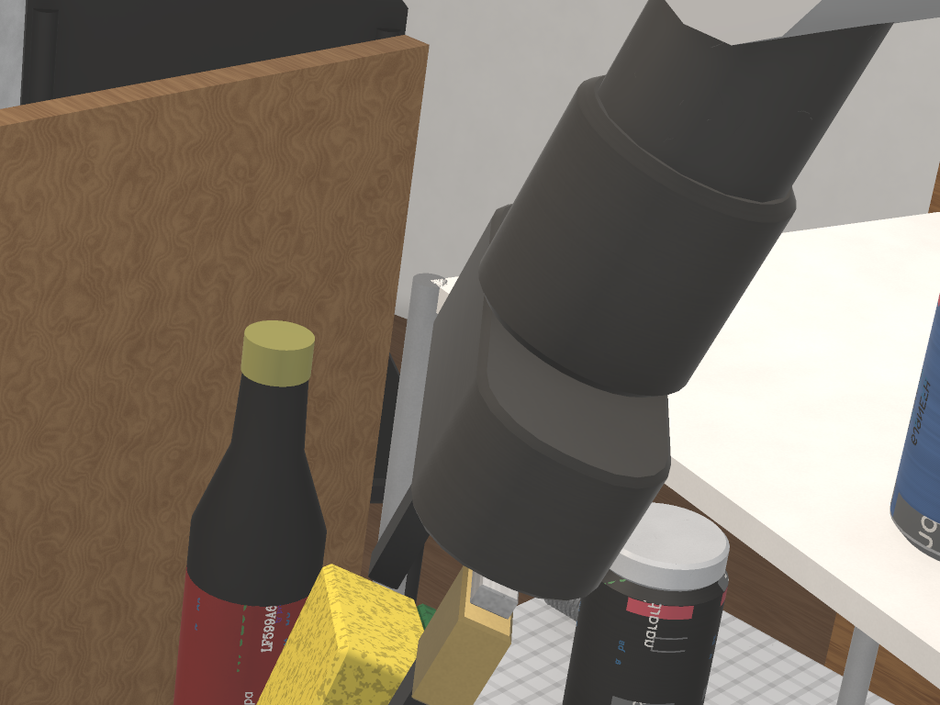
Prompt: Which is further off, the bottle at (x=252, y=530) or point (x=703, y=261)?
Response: bottle at (x=252, y=530)

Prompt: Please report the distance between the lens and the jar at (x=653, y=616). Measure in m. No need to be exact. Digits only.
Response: 1.11

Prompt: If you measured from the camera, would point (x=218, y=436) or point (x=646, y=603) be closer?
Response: point (x=646, y=603)

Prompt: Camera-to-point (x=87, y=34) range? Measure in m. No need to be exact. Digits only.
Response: 2.56

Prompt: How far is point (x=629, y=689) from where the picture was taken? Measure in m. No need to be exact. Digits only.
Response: 1.13

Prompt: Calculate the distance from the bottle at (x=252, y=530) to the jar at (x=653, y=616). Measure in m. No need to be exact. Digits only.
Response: 0.21

